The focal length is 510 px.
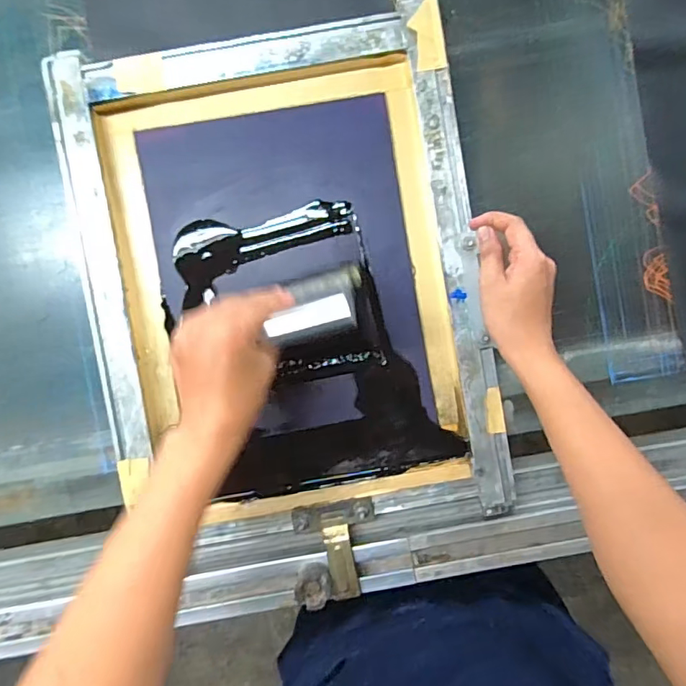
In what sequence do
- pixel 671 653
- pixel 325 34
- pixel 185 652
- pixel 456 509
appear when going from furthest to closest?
pixel 185 652
pixel 456 509
pixel 325 34
pixel 671 653

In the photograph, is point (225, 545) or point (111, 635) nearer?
point (111, 635)

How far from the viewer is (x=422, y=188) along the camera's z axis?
20.71 inches

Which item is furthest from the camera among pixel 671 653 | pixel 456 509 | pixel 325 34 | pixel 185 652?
pixel 185 652

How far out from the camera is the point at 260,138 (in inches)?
20.70

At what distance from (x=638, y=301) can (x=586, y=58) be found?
0.859ft

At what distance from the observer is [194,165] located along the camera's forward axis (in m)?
0.530

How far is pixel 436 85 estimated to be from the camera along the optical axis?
49.9cm

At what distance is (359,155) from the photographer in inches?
20.82

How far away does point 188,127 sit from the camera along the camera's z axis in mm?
518

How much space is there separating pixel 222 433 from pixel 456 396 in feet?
0.847

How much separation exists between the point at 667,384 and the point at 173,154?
0.582 m

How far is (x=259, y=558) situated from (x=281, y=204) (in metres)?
0.383

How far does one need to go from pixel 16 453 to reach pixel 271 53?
50.5cm

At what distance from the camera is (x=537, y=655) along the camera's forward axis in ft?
1.321

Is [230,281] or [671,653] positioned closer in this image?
[671,653]

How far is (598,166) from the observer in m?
0.520

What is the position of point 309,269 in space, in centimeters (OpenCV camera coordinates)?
(-3.4, -7.9, 54.6)

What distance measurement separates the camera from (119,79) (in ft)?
1.684

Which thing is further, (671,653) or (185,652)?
(185,652)

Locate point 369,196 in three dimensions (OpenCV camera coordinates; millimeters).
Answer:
(29, -155, 534)

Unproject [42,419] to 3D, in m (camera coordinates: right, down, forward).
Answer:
(-0.326, 0.082, 0.584)

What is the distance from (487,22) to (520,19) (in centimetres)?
3.5
